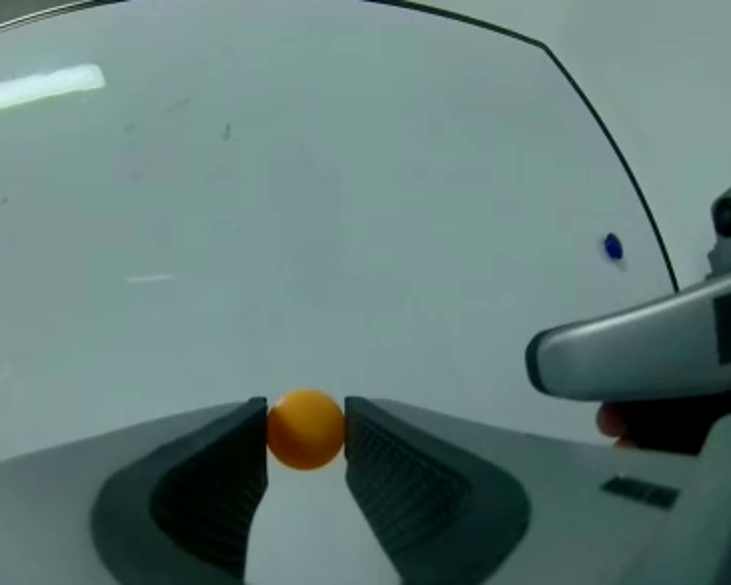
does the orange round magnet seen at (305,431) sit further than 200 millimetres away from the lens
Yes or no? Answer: no
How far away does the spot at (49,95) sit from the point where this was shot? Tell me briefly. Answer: 126 millimetres, roughly.
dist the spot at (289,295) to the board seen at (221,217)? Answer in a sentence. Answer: I get 63 millimetres.
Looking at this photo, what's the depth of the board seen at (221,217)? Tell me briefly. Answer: 162 millimetres.
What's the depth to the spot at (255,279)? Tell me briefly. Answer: Looks like 162 millimetres.
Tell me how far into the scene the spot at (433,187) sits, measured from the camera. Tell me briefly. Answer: 223 millimetres.
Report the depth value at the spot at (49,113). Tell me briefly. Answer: About 125 millimetres from the camera.
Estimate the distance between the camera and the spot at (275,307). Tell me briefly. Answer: Looks like 163 millimetres.
